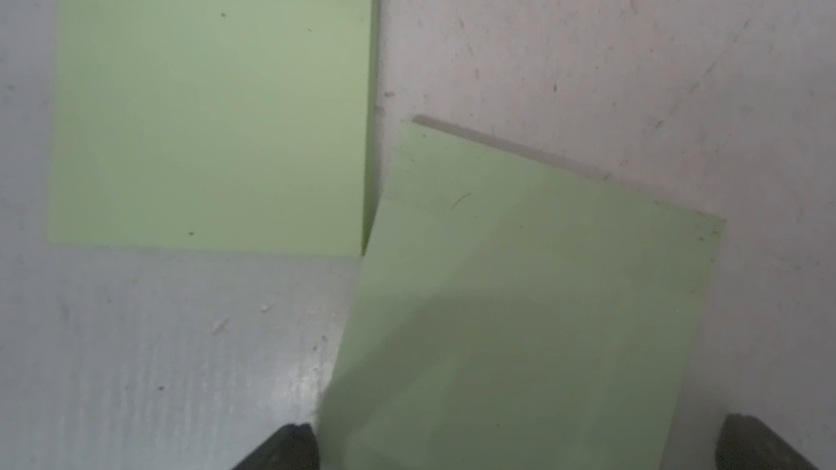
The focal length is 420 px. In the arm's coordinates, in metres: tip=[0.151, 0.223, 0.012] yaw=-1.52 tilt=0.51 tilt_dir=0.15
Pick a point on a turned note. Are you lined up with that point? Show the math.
Turned note: at (516, 343)
Going straight down, the gripper lands at: (500, 429)
Error right in the picture: about 0.004 m
Error up in the picture: about 0.019 m
Picture right, in the arm's axes = (cos(yaw), sin(yaw)) = (cos(-1.52), sin(-1.52)) = (0.051, -0.999)
Picture up, in the arm's axes = (-sin(yaw), cos(yaw)) = (0.999, 0.051)
Move = error right * picture right + error up * picture up = 0.004 * (0.051, -0.999) + 0.019 * (0.999, 0.051) = (0.019, -0.003) m
Goal = tip + move = (0.151, 0.223) + (0.019, -0.003) = (0.170, 0.220) m
Length of the move = sqrt(0.019^2 + (-0.003)^2) = 0.019 m
Lined up (within 0.02 m)? 0.019 < 0.02, so yes
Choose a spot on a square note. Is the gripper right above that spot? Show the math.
Square note: at (213, 81)
Going straight down, the gripper lands at: (500, 429)
Error right in the picture: about -0.069 m
Error up in the picture: about 0.076 m
Picture right, in the arm's axes = (cos(yaw), sin(yaw)) = (cos(-1.52), sin(-1.52)) = (0.051, -0.999)
Picture up, in the arm's axes = (-sin(yaw), cos(yaw)) = (0.999, 0.051)
Move = error right * picture right + error up * picture up = -0.069 * (0.051, -0.999) + 0.076 * (0.999, 0.051) = (0.072, 0.073) m
Goal = tip + move = (0.151, 0.223) + (0.072, 0.073) = (0.223, 0.296) m
Length of the move = sqrt(0.072^2 + 0.073^2) = 0.103 m
Lined up (within 0.02 m)? 0.103 >= 0.02, so no
